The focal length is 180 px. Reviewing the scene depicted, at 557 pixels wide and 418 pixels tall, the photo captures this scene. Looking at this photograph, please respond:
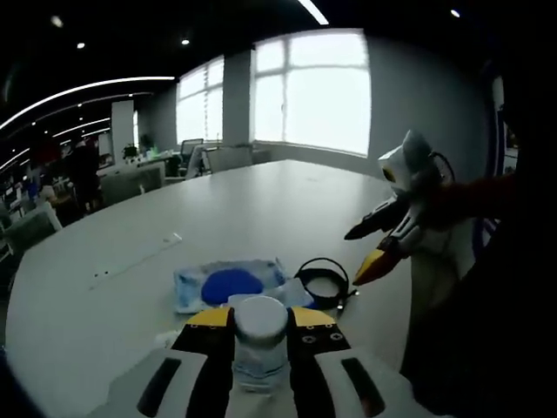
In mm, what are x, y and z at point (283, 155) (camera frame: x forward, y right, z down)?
(2685, 187, -996)

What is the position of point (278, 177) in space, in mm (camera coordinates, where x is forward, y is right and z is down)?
(1026, 45, -248)

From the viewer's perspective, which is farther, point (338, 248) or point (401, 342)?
point (338, 248)

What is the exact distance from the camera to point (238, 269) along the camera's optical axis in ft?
1.198

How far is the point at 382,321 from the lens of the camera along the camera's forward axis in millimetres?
251

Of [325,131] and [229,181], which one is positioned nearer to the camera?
[229,181]

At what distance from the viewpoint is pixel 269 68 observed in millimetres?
2240

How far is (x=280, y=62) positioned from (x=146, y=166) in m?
2.590

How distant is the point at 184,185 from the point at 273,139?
2.258 meters

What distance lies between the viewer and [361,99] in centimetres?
166.8

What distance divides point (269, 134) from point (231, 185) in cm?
230.6

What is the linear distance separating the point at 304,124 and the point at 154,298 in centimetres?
267.0

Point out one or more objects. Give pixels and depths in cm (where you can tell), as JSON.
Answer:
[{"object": "white table", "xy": [252, 209], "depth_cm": 65.1}, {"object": "water bottle", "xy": [260, 341]}]

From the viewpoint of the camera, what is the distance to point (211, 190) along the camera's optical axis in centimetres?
84.7

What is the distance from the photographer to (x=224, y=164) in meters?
1.544

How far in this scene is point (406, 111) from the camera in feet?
4.303

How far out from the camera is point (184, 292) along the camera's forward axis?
31.0cm

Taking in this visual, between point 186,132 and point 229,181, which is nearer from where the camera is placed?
point 229,181
